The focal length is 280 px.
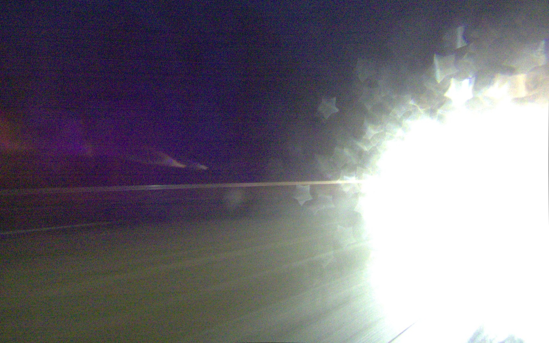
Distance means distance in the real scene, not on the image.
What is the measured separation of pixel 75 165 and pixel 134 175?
10.7 metres

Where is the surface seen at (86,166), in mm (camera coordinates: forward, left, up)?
(36669, 23782, 240)

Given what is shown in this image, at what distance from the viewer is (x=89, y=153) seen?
30631 mm

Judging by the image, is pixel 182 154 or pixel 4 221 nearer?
pixel 4 221

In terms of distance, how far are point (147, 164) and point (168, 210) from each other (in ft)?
82.9

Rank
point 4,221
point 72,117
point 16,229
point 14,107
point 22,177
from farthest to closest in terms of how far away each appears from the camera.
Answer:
1. point 14,107
2. point 72,117
3. point 22,177
4. point 4,221
5. point 16,229

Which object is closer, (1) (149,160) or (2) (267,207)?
(2) (267,207)

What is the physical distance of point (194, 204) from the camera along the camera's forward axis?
489 inches

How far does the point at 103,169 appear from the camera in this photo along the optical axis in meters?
44.6

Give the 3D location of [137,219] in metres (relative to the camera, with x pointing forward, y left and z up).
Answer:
(8.27, 3.88, -1.44)

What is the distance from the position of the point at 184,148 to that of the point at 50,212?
952 inches

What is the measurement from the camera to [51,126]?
2945 centimetres

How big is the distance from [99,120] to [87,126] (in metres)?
11.9

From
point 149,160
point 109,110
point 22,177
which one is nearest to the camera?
point 22,177

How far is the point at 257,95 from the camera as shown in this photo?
7.39 feet

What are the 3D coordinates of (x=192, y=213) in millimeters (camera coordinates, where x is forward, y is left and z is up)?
(9199, 2536, -1407)

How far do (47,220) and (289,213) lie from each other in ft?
24.1

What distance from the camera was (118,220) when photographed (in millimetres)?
8038

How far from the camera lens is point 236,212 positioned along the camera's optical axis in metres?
9.67

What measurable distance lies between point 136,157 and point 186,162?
19.9ft

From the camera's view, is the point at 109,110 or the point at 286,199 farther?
the point at 109,110

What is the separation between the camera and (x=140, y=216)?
8636 mm

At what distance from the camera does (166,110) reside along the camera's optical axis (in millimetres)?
37969
